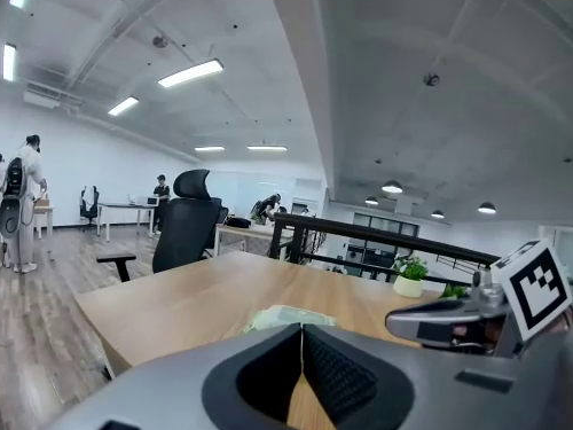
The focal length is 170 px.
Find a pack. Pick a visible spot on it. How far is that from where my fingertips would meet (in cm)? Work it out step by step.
Where the fingertips would meet: pixel (312, 319), depth ≈ 11.0 cm
Pack: pixel (290, 317), depth ≈ 30.2 cm
Forward = object depth − fingertip depth = 30.2 − 11.0 = 19.2 cm
Right of the fingertips ≈ -2.6 cm
Down from the fingertips ≈ 9.0 cm
Distance = √(forward² + right² + down²) = √(19.2² + (-2.6)² + 9.0²) = 21.4 cm
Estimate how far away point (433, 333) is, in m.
0.129
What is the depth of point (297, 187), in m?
5.783
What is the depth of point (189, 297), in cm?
40.5
